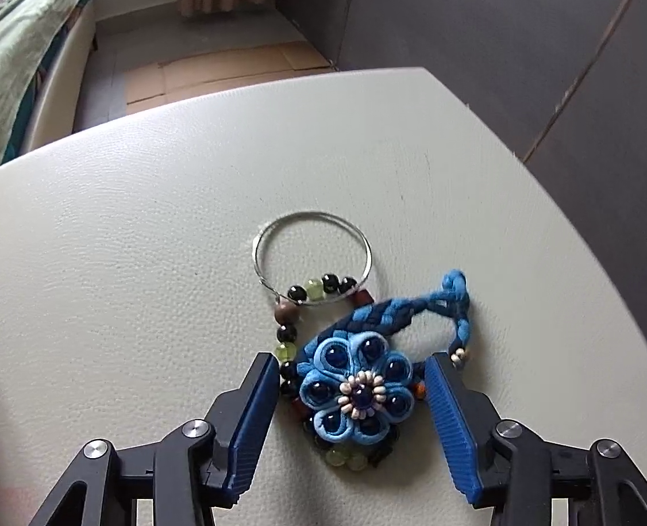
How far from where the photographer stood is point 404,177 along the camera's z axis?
7.22 inches

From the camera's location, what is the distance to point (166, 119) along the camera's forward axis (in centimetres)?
18.8

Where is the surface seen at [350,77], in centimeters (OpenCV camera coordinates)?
(1.7, -13.5, 23.1)

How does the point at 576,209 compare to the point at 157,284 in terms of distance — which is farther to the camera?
the point at 576,209

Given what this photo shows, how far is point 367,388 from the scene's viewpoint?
10.6cm

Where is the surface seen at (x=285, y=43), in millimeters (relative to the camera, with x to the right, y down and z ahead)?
(-156, -814, 1130)

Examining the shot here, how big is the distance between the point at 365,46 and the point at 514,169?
0.866m

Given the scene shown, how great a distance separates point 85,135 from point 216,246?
129 mm

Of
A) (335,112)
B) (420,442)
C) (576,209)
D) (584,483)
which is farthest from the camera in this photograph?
(576,209)

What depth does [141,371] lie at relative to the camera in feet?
0.381

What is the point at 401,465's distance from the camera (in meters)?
0.110

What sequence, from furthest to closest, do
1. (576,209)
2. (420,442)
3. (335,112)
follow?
1. (576,209)
2. (335,112)
3. (420,442)

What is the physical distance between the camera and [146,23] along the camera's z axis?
1.145 m

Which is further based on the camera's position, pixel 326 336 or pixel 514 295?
pixel 514 295

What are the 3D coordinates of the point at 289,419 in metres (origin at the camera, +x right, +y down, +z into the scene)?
(-0.013, 0.055, 0.115)

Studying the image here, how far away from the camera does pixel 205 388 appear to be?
0.117m

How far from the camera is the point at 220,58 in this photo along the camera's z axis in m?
1.029

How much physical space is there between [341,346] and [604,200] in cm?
53.8

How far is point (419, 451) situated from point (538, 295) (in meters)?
0.099

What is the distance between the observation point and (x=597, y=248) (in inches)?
17.72

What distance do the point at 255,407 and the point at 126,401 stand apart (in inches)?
2.39

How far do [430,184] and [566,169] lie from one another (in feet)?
1.498

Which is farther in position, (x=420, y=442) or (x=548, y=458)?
(x=420, y=442)
